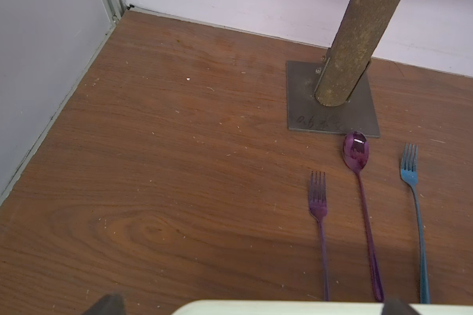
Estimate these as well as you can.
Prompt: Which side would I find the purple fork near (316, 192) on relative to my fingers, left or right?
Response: Right

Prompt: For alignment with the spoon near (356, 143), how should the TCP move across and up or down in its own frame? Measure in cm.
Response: 16 centimetres to the right, 8 centimetres down

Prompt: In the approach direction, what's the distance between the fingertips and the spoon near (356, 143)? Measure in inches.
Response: 12 inches

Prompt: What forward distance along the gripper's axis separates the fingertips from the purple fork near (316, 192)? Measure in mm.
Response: 248 millimetres

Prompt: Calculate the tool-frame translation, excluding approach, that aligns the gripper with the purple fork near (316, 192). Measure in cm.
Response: 9 centimetres to the right, 13 centimetres down

